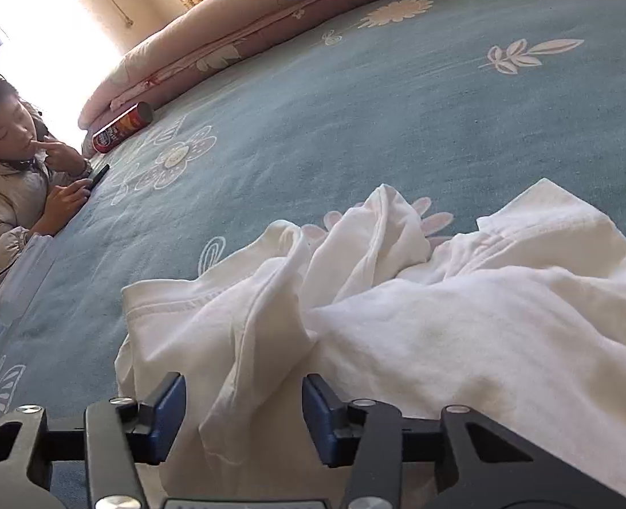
distance from camera to the spot at pixel (605,305):
4.9 in
depth at the spot at pixel (600,266):
7.1 in
measured depth of the spot at pixel (59,53):
70.2 in
